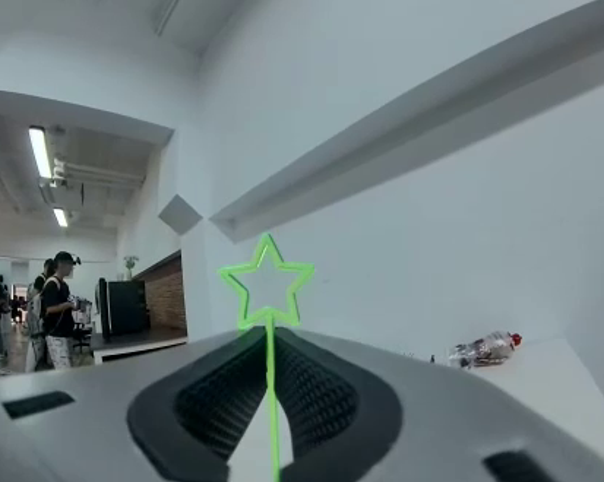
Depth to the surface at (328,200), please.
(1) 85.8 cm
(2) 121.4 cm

1

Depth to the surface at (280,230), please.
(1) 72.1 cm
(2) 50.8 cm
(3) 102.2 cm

3

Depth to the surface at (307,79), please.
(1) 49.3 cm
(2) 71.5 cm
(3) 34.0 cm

2

